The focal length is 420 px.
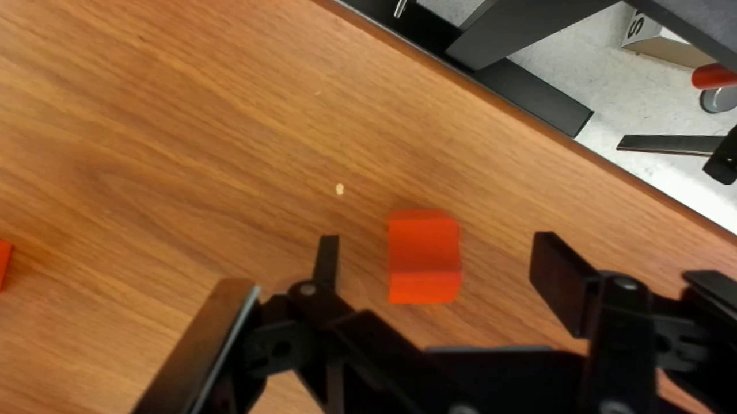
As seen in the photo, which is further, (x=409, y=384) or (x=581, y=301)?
(x=581, y=301)

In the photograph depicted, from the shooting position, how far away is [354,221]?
0.219 meters

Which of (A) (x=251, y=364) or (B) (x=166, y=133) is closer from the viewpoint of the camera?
(A) (x=251, y=364)

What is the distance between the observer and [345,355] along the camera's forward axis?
0.291ft

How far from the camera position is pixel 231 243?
21.9cm

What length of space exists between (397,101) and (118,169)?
0.471 ft

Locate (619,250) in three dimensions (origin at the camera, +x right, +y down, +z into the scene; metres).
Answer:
(0.134, 0.023, 0.226)

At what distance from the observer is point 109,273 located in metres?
0.220

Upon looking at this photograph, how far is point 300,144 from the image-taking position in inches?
8.39

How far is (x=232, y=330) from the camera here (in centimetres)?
9.7

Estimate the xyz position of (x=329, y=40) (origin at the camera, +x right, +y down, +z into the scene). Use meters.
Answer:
(-0.019, -0.082, 0.205)

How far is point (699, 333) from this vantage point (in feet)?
0.365

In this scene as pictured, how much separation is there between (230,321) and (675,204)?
238 millimetres

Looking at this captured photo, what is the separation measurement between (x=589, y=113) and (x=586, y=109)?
0.014 metres

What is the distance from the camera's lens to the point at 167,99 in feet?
0.682

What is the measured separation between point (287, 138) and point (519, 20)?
496 millimetres

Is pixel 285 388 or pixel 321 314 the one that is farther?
pixel 285 388

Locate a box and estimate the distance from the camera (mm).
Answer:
(664, 46), 980 mm
